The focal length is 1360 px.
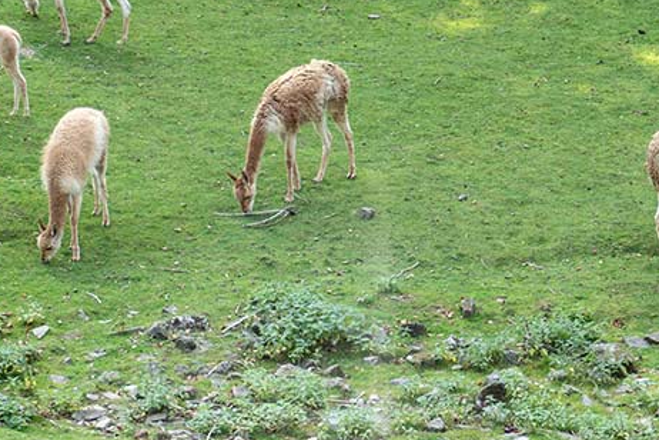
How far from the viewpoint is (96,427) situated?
39.4 feet

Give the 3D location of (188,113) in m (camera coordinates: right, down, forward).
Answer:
(-2.03, -1.54, 19.65)

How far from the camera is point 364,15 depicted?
2328 cm

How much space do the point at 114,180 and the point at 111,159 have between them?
2.20 ft

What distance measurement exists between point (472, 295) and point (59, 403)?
4936 mm

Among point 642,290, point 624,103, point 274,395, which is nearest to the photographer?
point 274,395

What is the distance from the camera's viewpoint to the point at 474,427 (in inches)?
479

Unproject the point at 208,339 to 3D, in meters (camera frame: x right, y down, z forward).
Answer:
(-1.22, 1.21, 13.89)

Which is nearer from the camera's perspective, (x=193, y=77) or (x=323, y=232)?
(x=323, y=232)

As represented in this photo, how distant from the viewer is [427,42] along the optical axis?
73.8 feet

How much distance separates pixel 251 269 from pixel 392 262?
1.66m

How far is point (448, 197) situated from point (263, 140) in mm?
2525

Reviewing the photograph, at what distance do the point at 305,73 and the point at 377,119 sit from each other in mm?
2711

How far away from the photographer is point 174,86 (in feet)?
67.0

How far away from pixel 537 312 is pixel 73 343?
193 inches

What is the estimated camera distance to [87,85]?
2014cm

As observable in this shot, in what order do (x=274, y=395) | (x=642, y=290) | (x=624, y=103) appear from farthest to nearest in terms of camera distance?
(x=624, y=103) → (x=642, y=290) → (x=274, y=395)

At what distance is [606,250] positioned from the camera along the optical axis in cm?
1629

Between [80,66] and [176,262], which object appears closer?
[176,262]

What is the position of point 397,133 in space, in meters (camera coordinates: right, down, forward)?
(0.97, -1.24, 19.47)

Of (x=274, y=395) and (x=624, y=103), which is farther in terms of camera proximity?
(x=624, y=103)

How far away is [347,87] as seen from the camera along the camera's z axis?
1766cm

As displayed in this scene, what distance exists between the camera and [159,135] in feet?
62.3
